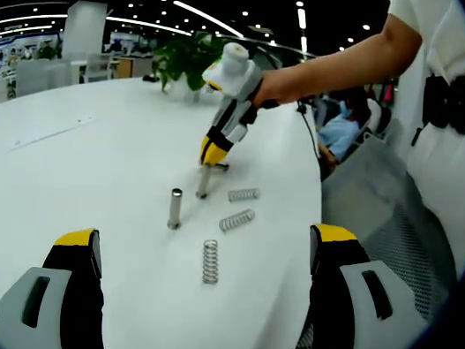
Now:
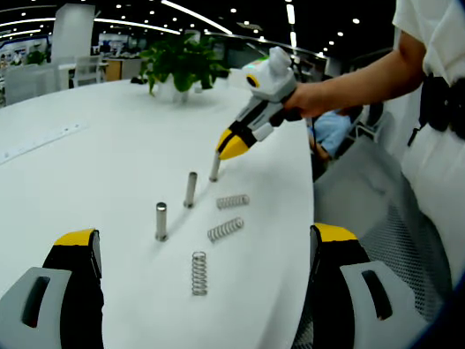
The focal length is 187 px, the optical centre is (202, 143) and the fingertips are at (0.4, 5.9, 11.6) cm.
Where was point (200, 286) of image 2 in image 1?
[211, 274]
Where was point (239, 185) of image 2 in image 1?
[249, 179]
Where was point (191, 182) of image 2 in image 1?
[205, 174]
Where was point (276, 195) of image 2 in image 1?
[284, 191]
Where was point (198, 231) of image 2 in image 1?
[210, 221]
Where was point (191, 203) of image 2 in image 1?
[205, 194]
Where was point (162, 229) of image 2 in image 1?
[176, 217]
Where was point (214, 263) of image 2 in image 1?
[225, 252]
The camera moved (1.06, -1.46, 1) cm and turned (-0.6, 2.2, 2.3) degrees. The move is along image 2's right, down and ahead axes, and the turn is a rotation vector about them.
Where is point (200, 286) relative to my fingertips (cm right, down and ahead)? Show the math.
Match in image 1: (211, 274)
Lens distortion: too large to triangulate
Depth by eye ≈ 16.0 cm
Right of the camera ≈ -0.2 cm
Down from the camera ≈ 15.5 cm
From the fingertips = (right, down, depth) - fingertips = (-0.2, 15.5, 16.0) - (0.4, 5.9, 11.6) = (-0.6, 9.6, 4.4) cm
If I closed now, would that point be between the fingertips? no
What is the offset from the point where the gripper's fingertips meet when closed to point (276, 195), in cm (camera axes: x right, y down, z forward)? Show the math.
Match in image 1: (284, 191)
Lens distortion: small
Without the rotation = (284, 191) rotated by (0.6, -2.2, -2.3) degrees = (277, 185)
Parallax in y = 185 - 195 = -10 px
Pixels from centre = 185 - 143 = 42 px
Depth = (focal length × move down - pixels from centre × move ahead) / parallax = (187 × (-1.46) - 42 × 1) / (-10) = (-273.02 - 42) / (-10) = -315.02 / (-10) = 31.5 cm
Right of the camera ≈ 13.6 cm
Down from the camera ≈ 9.6 cm
From the fingertips = (right, down, depth) - fingertips = (13.6, 9.6, 31.5) - (0.4, 5.9, 11.6) = (13.2, 3.7, 19.9) cm
If I closed now, would that point be between the fingertips? no
